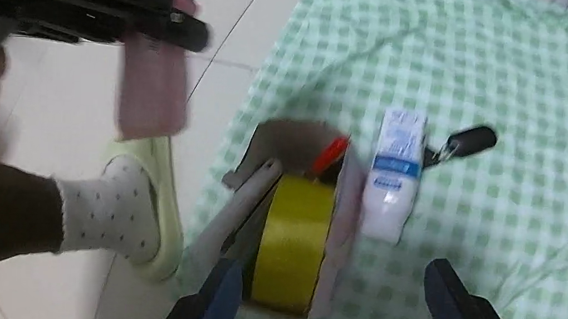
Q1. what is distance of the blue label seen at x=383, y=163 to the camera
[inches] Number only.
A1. 12.8

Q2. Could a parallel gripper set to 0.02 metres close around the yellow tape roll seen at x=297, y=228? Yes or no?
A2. No

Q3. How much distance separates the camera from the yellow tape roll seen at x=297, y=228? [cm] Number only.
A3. 23.9

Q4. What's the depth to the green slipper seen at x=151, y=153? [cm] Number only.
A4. 38.6

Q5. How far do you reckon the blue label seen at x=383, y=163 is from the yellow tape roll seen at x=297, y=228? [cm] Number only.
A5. 12.5

